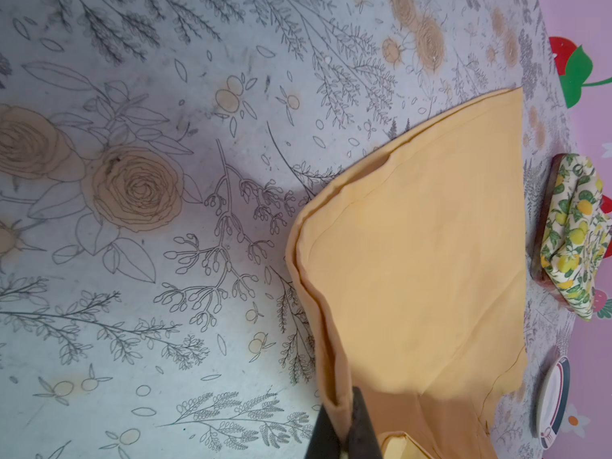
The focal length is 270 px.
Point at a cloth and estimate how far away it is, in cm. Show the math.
Location: (577, 238)
Endpoints: (563, 297), (592, 164)
Size in pixels = √((592 − 563)² + (297 − 164)²) = 136 px
True size ≈ 20.8 cm
Distance from the camera = focal length × true size ÷ size in pixels = 270 × 20.8 ÷ 136 = 41.3 cm
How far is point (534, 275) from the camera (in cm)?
45.4
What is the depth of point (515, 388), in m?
0.436
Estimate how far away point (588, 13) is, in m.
0.401
